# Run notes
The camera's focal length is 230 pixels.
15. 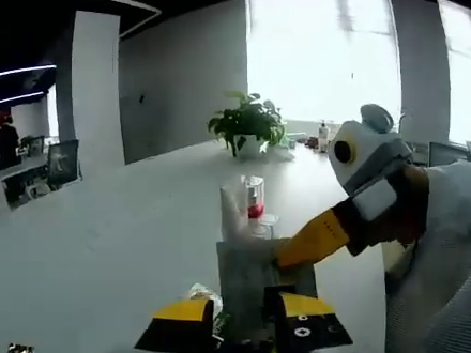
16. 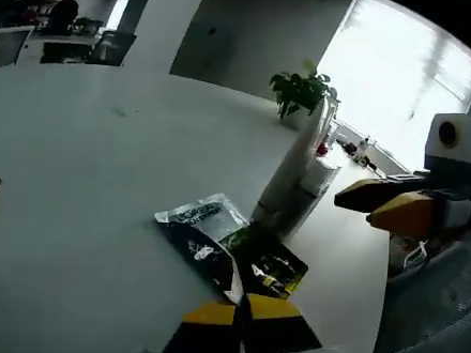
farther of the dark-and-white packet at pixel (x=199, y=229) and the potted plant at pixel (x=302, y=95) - The potted plant
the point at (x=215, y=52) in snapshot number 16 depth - 296.9 centimetres
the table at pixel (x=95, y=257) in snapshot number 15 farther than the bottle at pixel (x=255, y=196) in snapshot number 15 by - 7.2 centimetres
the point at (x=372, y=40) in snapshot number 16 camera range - 186.4 centimetres
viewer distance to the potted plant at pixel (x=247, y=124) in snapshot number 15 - 106.6 centimetres
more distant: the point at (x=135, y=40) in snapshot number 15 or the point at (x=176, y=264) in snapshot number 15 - The point at (x=135, y=40) in snapshot number 15
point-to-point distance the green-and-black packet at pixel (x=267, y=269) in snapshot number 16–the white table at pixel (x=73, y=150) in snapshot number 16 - 30.0 centimetres
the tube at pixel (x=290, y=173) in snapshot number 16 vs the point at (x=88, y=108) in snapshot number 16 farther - The point at (x=88, y=108) in snapshot number 16
